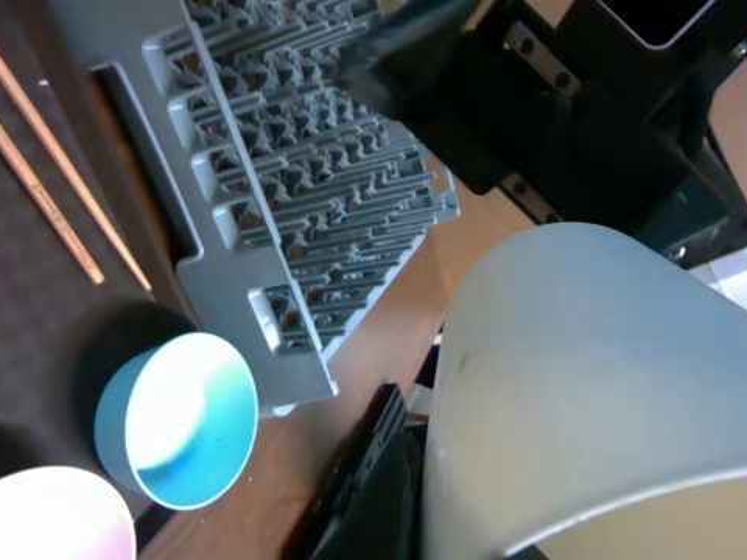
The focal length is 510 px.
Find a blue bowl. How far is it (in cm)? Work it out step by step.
Position in the image: (175, 422)
Opposite edges: (110, 381), (249, 451)
Apparent span = sqrt((249 - 110)^2 + (451 - 381)^2) = 156 px
Real span: about 11.7 cm
Distance = focal length * real span / apparent span = 510 * 11.7 / 156 = 38.2 cm
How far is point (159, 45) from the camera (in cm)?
34.1
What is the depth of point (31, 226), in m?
0.31
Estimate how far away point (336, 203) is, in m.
0.62
